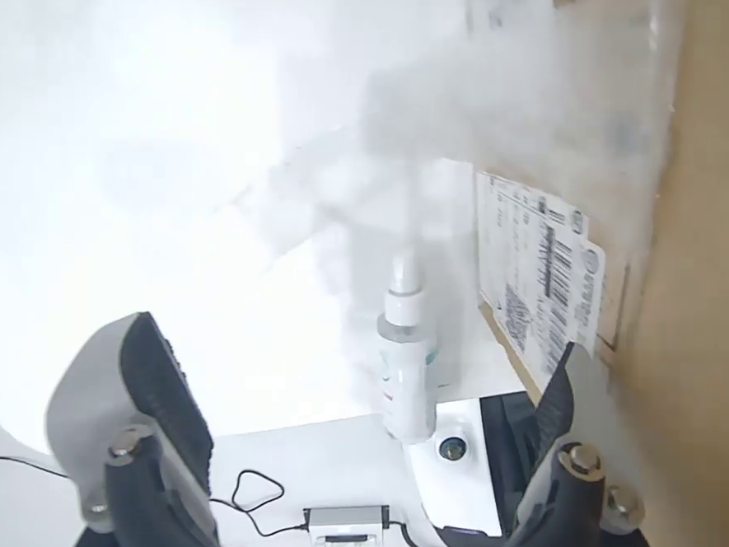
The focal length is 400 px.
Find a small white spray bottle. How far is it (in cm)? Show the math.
Position in the image: (405, 376)
Endpoints: (377, 348), (436, 344)
Size in the image = √((436 − 377)² + (348 − 344)²) = 59 px
Physical size ≈ 3.7 cm
Distance = focal length × physical size / size in the image = 400 × 3.7 / 59 = 25.1 cm
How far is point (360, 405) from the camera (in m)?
0.315
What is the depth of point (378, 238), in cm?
24.7
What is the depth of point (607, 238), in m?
0.103
